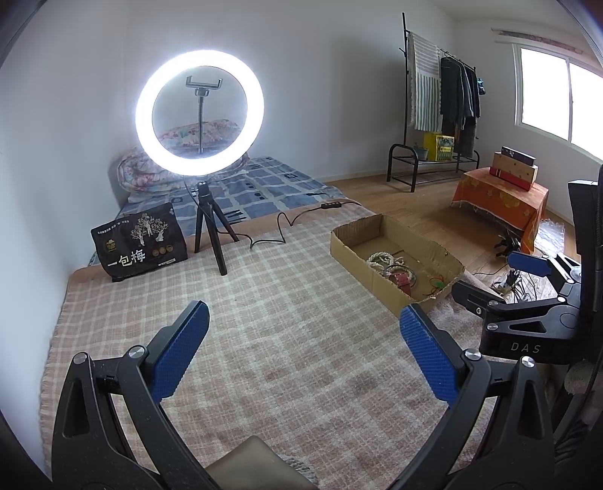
depth of the spot at pixel [402, 354]
(Unit: mm)
approx. 297 mm

Need depth of the spot at pixel [374, 204] from the camera. (Unit: mm)
approx. 1605 mm

How far is the spot at pixel [290, 69] from where the picture was taken in mm?
approx. 1441 mm

What's the camera-distance offset of the spot at pixel [283, 235] beyond the spot at pixel [163, 345] in mm?
approx. 540 mm

the spot at pixel [364, 147] further from lens than the spot at pixel [225, 382]
yes

